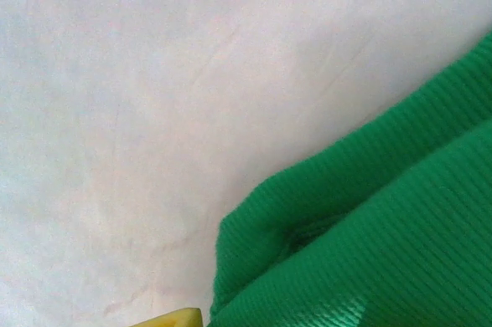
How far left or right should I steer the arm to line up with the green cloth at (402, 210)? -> right: 0.027 m
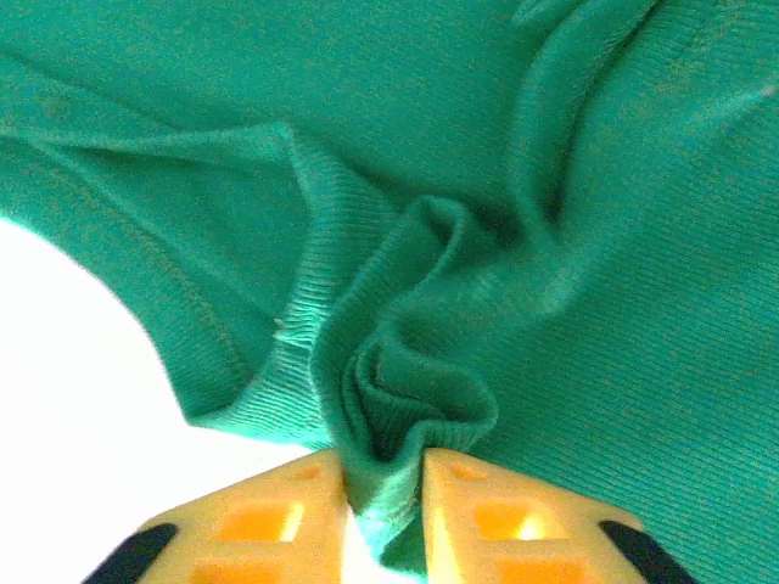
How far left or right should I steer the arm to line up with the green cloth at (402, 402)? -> right: 0.003 m
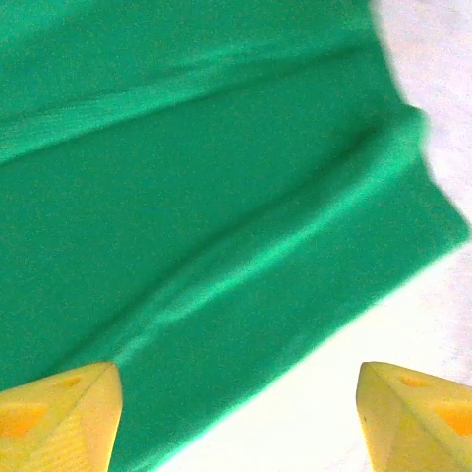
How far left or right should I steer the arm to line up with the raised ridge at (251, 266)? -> right: 0.007 m
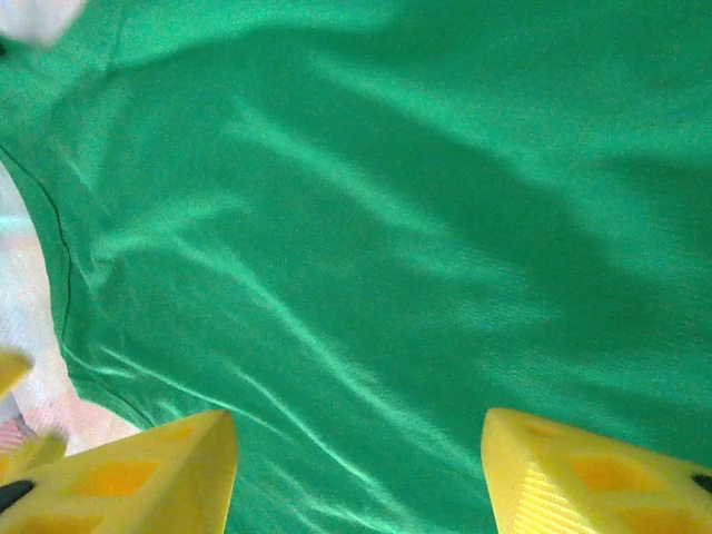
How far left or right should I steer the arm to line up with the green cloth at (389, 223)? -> right: 0.011 m
